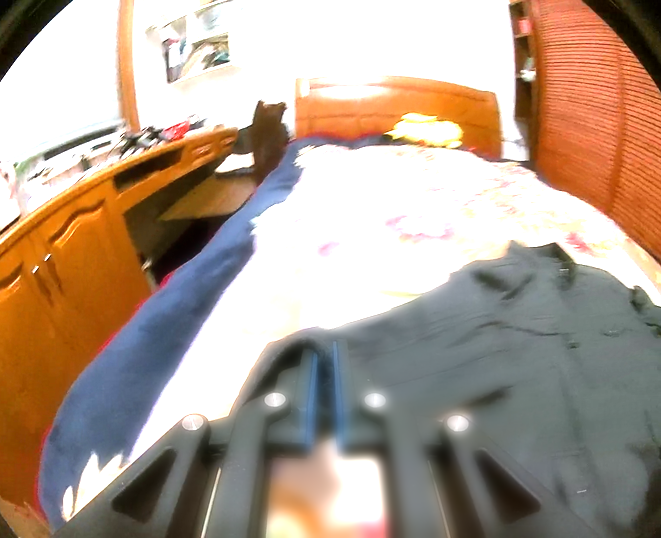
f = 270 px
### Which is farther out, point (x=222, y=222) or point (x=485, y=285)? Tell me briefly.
Point (x=222, y=222) is more distant.

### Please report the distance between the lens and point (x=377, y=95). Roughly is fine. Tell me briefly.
It's about 1.4 metres away.

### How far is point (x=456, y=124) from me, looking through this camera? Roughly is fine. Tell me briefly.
The depth is 1.4 metres.

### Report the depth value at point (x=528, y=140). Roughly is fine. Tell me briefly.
It's about 1.3 metres away.

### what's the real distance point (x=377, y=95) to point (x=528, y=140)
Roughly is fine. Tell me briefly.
1.0 metres or so.

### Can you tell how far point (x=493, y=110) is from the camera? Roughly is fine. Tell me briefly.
Looks like 1.4 metres.

